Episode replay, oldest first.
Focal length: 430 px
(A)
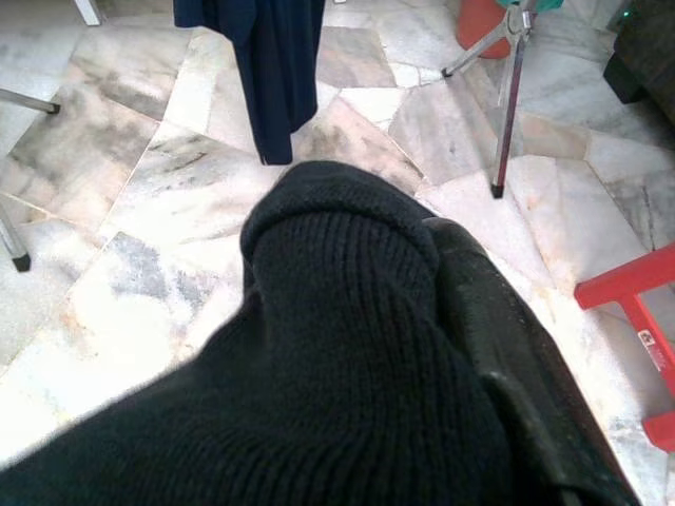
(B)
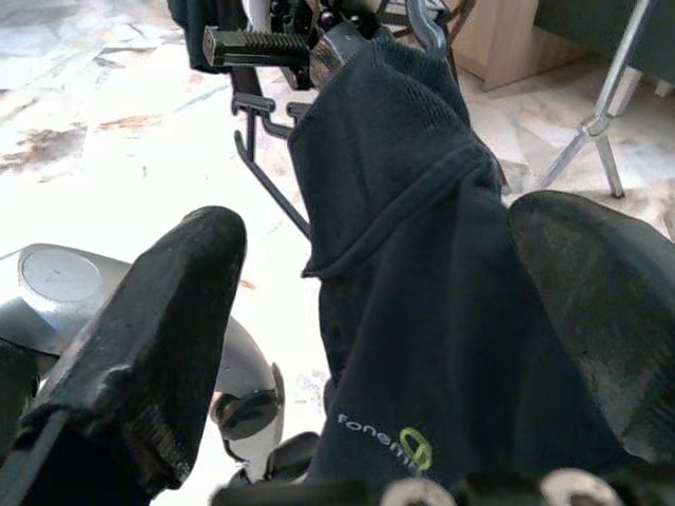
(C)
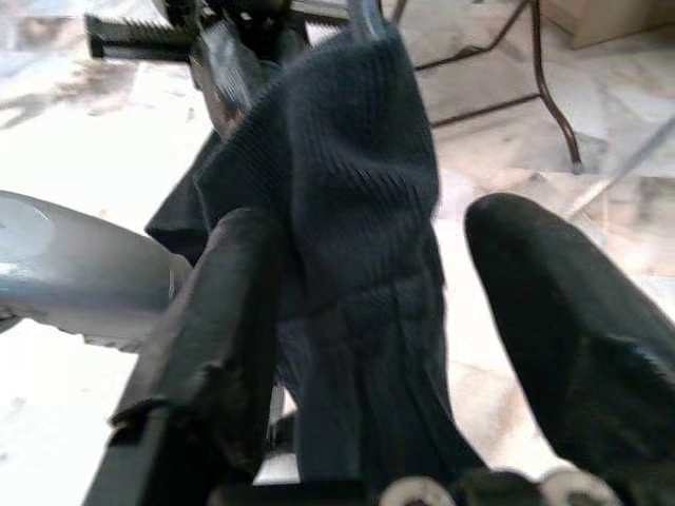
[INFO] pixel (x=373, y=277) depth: 9.1 centimetres
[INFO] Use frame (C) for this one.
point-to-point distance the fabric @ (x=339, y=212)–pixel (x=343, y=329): 2.7 centimetres
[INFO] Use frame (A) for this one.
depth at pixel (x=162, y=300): 86.4 centimetres
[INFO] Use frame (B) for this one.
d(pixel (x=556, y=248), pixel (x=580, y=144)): 104.7 centimetres
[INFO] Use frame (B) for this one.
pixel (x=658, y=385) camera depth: 6.1 centimetres
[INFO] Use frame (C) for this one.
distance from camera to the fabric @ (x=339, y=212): 8.8 centimetres
